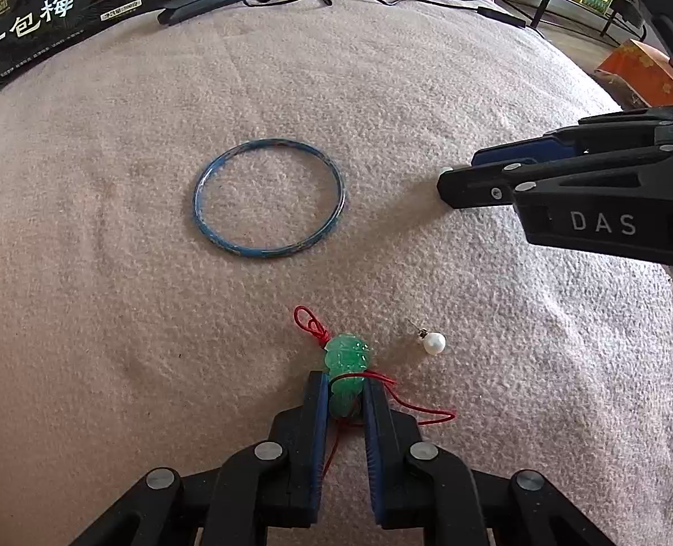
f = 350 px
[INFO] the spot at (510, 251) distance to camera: 15.4 centimetres
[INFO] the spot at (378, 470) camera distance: 7.2 centimetres
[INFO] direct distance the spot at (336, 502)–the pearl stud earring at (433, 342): 6.9 centimetres
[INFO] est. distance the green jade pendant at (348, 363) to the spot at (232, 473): 6.1 centimetres
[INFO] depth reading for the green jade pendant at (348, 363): 12.0 centimetres
